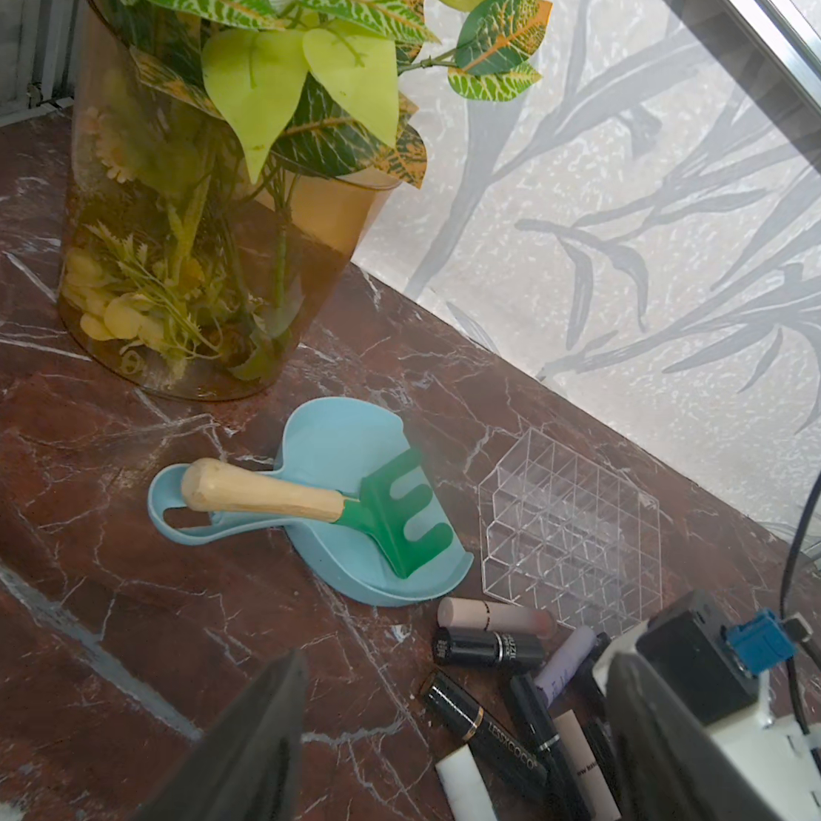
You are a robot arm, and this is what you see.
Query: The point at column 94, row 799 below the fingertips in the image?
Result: Yes.
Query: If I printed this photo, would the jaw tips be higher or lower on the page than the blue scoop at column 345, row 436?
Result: The jaw tips are lower in the photo.
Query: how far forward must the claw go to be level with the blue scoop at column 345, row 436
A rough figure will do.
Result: I'd say 25 cm.
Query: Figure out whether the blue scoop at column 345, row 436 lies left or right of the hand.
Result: Left!
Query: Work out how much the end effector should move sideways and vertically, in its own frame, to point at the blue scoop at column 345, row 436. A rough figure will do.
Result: It's 8 cm left and 10 cm down in the gripper's frame.
